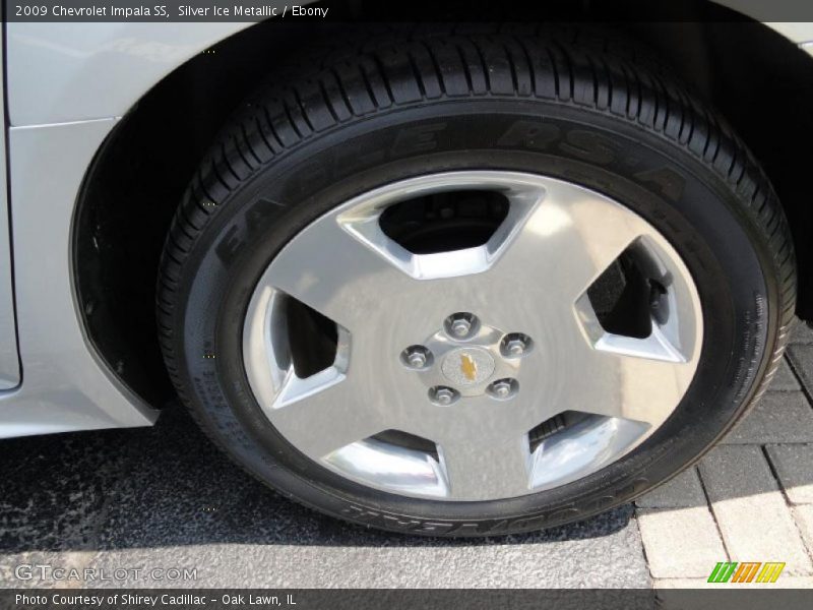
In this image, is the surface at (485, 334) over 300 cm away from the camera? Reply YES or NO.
NO.
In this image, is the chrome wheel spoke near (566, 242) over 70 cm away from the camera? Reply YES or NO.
YES.
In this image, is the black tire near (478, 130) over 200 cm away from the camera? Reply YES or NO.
NO.
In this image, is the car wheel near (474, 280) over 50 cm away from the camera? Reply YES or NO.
YES.
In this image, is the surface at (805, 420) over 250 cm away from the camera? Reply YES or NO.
NO.
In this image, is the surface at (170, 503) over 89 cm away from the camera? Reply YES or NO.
YES.
